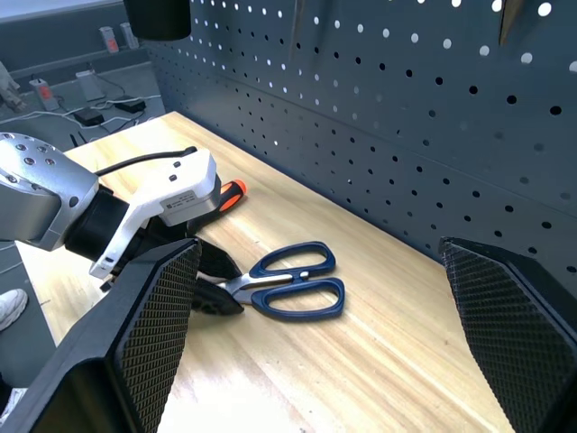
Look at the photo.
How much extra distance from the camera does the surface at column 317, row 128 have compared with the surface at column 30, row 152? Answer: Close to 16.2 centimeters.
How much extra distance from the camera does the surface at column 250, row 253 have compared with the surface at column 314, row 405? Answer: Close to 12.5 centimeters.
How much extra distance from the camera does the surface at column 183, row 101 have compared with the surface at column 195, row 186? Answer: Close to 41.1 centimeters.
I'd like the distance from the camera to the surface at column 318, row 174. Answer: It's about 44.4 centimeters away.
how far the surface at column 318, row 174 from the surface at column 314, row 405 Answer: Best guess: 26.4 centimeters.
